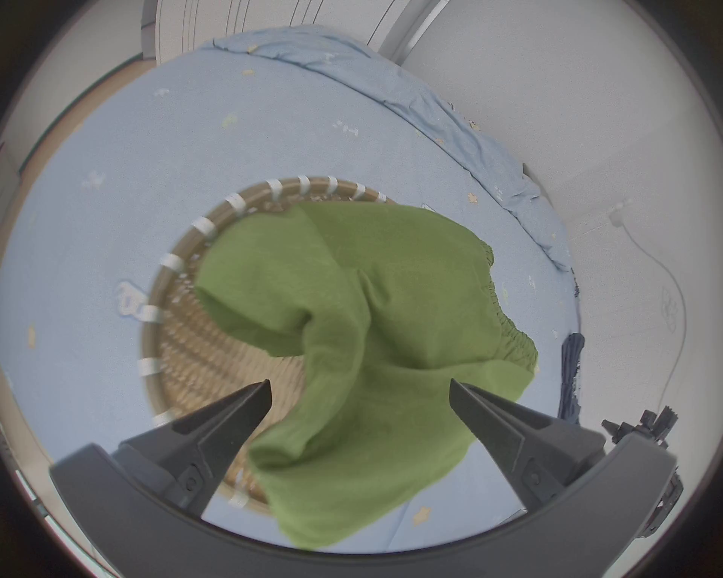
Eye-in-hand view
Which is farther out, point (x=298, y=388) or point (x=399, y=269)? Point (x=298, y=388)
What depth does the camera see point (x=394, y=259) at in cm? 14 cm
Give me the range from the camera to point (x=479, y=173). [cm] 45 cm
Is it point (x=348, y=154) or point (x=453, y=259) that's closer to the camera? Point (x=453, y=259)
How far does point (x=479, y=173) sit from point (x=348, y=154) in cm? 42 cm
